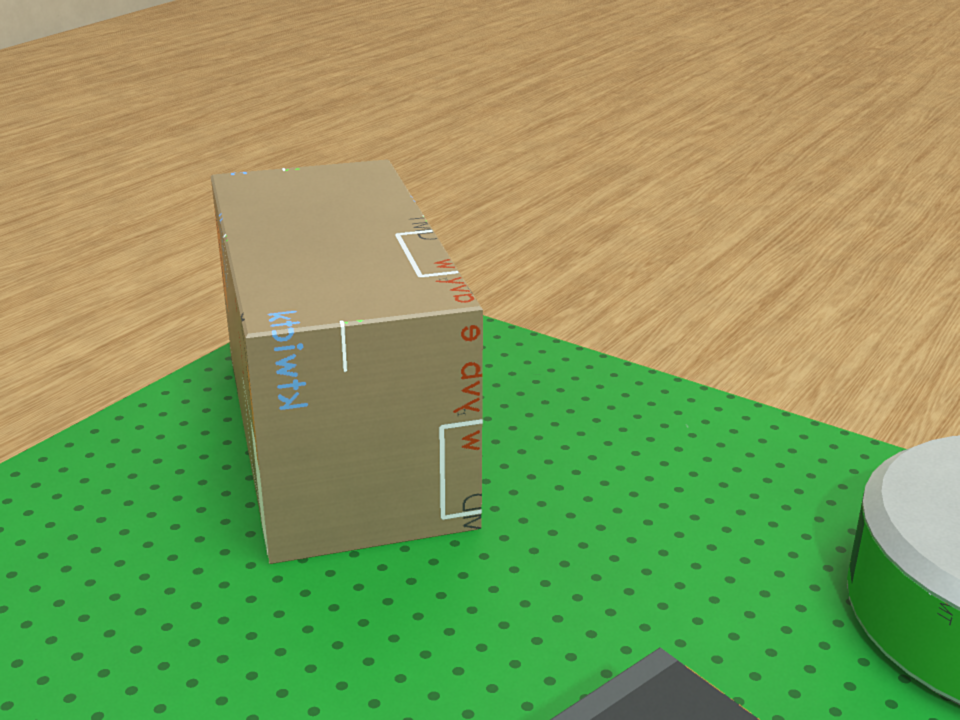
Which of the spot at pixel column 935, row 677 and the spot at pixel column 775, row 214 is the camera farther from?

spot at pixel column 775, row 214

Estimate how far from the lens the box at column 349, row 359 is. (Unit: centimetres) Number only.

30.4

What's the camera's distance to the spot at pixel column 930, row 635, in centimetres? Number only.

27.8

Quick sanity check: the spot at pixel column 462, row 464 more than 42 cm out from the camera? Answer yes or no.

no

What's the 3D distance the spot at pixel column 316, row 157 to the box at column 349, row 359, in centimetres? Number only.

230.5

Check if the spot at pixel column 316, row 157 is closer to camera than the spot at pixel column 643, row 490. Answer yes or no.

no

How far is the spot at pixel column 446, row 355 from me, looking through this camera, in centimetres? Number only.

31.2

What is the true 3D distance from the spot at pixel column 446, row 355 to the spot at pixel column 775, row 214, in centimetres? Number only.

205.5

